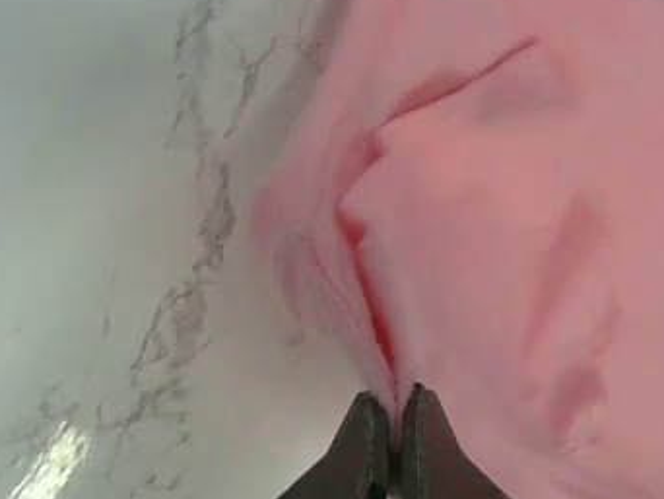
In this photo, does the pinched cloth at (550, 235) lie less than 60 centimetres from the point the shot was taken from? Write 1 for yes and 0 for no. 1
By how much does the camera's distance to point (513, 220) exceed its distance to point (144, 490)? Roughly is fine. around 5 centimetres
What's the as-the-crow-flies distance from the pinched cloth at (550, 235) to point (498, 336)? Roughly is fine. around 5 centimetres
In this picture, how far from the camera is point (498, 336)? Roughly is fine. around 30 centimetres
